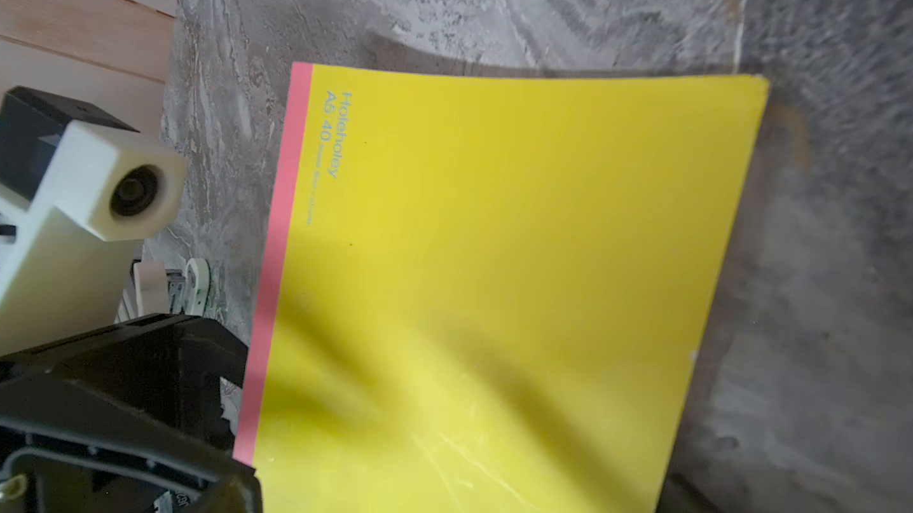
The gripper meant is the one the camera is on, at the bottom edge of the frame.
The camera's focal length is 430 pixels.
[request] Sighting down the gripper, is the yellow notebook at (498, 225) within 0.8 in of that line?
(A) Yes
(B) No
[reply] (B)
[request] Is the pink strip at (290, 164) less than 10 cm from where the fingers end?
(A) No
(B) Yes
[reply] (A)
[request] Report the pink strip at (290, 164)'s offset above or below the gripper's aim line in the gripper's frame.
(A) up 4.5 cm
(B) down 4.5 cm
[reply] (A)
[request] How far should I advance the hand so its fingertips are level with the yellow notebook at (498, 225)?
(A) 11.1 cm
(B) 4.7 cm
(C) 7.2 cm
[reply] (B)
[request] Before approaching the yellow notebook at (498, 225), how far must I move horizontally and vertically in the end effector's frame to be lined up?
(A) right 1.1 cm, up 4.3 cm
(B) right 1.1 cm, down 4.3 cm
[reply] (A)
